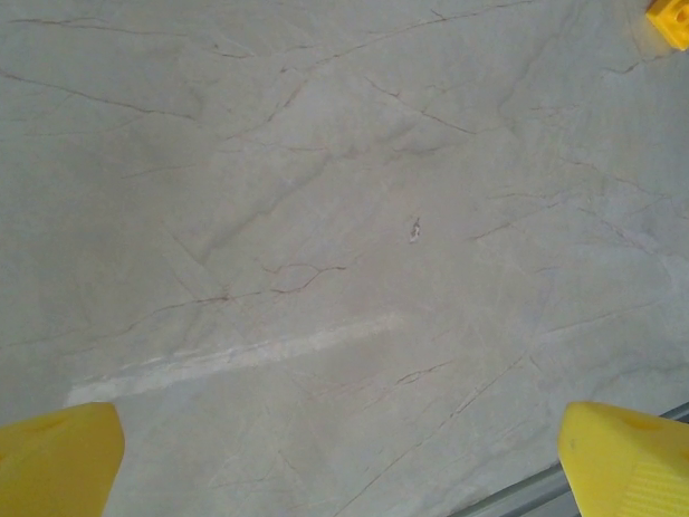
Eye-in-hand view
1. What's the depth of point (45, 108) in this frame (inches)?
Maybe 5.3 in.
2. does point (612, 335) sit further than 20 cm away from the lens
yes
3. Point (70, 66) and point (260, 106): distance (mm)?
The distance is about 61 mm.
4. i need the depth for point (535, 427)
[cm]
26.4 cm, roughly.
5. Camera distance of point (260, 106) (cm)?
Close to 16.2 cm.
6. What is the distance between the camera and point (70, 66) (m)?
0.135 m, roughly.
